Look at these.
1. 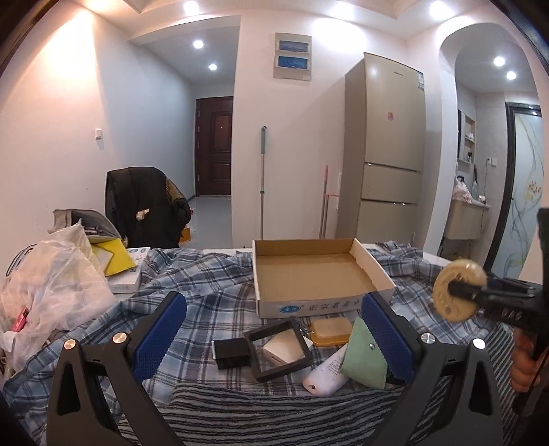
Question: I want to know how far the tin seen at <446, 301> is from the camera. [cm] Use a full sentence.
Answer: From the viewpoint of this photo, the tin seen at <446, 301> is 16.8 cm away.

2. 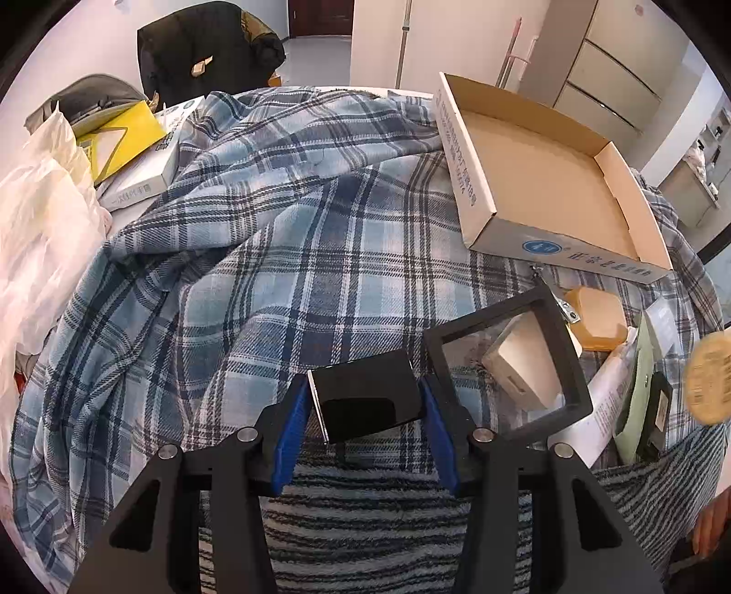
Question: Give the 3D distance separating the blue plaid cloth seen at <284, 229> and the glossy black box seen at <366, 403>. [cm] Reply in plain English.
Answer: Straight-line distance, the blue plaid cloth seen at <284, 229> to the glossy black box seen at <366, 403>: 10.0 cm.

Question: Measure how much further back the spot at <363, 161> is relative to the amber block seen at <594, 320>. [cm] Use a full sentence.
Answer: Taking the amber block seen at <594, 320> as the reference, the spot at <363, 161> is farther away by 4.7 cm.

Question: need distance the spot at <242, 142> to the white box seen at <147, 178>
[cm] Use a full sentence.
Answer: The direct distance between the spot at <242, 142> and the white box seen at <147, 178> works out to 8.8 cm.

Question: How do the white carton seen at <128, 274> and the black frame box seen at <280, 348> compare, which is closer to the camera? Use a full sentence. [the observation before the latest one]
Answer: Looking at the white carton seen at <128, 274> and the black frame box seen at <280, 348>, what sits nearer the lens is the black frame box.

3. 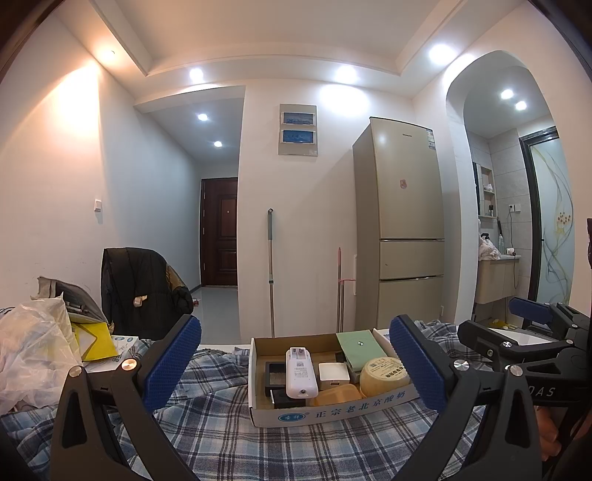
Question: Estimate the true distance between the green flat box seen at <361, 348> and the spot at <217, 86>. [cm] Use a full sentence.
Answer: A string stretched from the green flat box seen at <361, 348> to the spot at <217, 86> would measure 230.1 cm.

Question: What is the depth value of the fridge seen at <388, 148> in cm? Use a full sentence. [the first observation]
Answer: From where the picture was taken, the fridge seen at <388, 148> is about 118.0 cm away.

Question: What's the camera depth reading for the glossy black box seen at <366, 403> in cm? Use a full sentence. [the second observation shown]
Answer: Looking through the camera, the glossy black box seen at <366, 403> is about 10.2 cm away.

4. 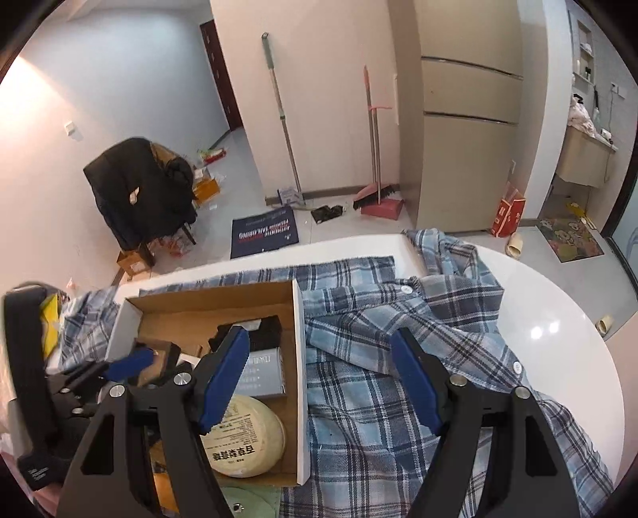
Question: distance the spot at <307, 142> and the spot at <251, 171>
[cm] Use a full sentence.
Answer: Measured in 3D, the distance from the spot at <307, 142> to the spot at <251, 171> is 105.9 cm.

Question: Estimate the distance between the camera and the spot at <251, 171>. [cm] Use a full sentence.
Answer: The camera's distance to the spot at <251, 171> comes out to 221.3 cm.

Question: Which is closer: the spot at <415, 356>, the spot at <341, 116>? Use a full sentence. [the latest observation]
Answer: In the depth comparison of the spot at <415, 356> and the spot at <341, 116>, the closer one is the spot at <415, 356>.

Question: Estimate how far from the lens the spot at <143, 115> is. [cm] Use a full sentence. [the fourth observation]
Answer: The depth at the spot at <143, 115> is 162.8 cm.

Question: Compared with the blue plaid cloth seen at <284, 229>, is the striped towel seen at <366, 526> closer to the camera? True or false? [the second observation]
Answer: True

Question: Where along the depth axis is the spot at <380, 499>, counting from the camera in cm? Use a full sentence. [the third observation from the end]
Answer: The spot at <380, 499> lies at roughly 9.7 cm from the camera.

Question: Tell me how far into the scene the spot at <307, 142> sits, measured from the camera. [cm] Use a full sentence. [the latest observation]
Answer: Looking through the camera, the spot at <307, 142> is about 135.3 cm away.

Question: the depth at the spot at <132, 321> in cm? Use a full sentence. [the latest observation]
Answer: From the lens, the spot at <132, 321> is about 24.9 cm away.

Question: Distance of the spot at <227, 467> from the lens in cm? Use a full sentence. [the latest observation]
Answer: The distance between the lens and the spot at <227, 467> is 12.3 cm.

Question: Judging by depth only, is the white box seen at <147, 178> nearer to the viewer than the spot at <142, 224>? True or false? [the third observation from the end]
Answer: False

